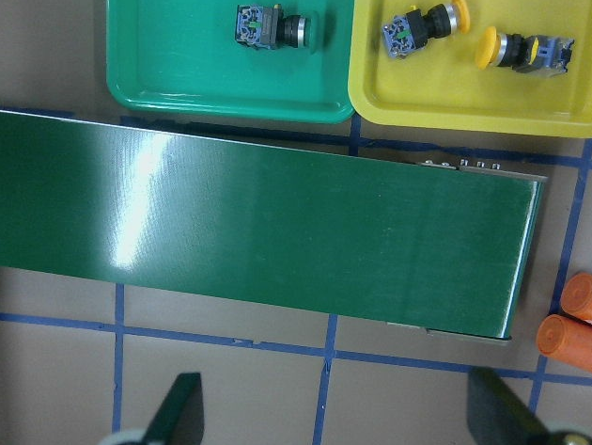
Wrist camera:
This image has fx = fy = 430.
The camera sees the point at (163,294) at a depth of 50.1 centimeters.
